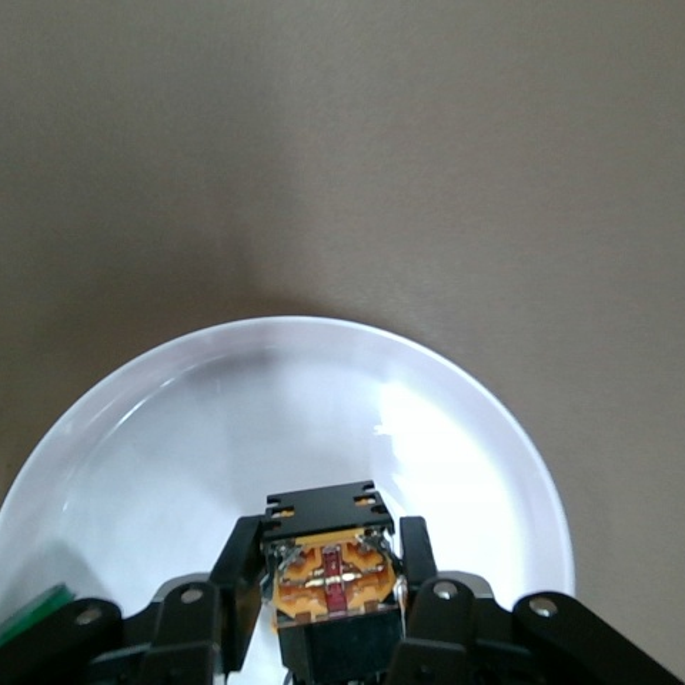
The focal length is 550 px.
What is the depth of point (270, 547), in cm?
13.5
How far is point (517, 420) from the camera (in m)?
0.196
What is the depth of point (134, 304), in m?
0.176
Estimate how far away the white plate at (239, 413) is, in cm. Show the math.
True span ≈ 15.9 cm
Edges: (7, 496), (534, 448)
Span in pixels = √((534 - 7)² + (496 - 448)²) = 529 px
Distance = focal length × true span / span in pixels = 550 × 15.9 / 529 = 16.5 cm
